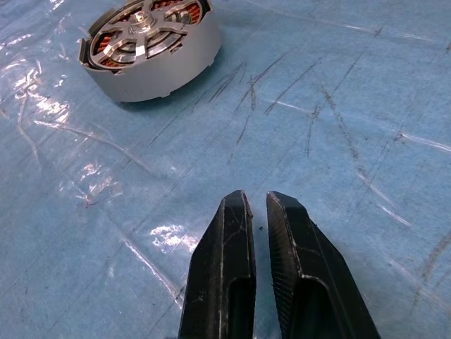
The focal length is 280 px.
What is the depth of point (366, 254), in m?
0.098
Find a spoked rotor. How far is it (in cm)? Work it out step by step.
Location: (144, 31)
Endpoints: (79, 51), (218, 51)
Size in the image = 218 − 79 = 139 px
Physical size ≈ 9.3 cm
Depth = focal length × physical size ÷ size in the image = 280 × 9.3 ÷ 139 = 18.7 cm
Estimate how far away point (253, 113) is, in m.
0.152
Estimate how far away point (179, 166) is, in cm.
14.6
